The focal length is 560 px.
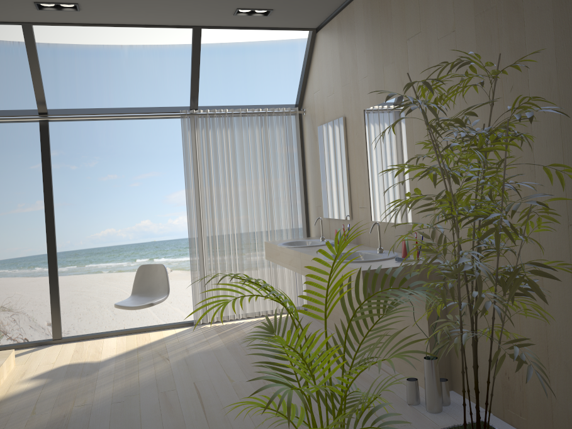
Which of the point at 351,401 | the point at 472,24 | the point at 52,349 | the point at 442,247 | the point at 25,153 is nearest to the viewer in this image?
the point at 351,401

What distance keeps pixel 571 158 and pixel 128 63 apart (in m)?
14.5

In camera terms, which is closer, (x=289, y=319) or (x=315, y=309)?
(x=315, y=309)

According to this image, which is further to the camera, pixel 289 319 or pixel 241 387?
pixel 289 319

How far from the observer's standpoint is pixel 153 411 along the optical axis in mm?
3401

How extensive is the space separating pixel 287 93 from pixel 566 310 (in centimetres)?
1378

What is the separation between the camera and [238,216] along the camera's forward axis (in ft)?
18.1

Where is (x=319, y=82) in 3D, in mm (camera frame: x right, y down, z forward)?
(314, -1249, 5187)

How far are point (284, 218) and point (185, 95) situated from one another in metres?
10.7

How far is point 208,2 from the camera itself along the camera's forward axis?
424 cm

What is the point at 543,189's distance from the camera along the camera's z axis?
2473 millimetres

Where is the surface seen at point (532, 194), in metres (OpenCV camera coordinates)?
(1.14, -0.09, 2.54)

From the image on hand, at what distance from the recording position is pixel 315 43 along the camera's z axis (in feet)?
17.1

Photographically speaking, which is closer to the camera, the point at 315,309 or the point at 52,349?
the point at 315,309

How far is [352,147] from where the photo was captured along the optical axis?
4.56 m

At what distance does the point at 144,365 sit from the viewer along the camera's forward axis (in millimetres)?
4356

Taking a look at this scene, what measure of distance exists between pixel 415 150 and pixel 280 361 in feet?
6.07

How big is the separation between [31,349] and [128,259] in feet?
34.1

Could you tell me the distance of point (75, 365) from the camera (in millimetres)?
4492

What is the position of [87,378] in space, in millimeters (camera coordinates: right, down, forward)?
(-1428, 1183, 4118)

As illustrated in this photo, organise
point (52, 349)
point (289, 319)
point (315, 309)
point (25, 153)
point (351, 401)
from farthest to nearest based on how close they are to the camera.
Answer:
point (25, 153)
point (289, 319)
point (52, 349)
point (351, 401)
point (315, 309)

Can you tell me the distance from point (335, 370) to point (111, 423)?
76.5 inches

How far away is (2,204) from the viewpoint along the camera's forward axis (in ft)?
46.2
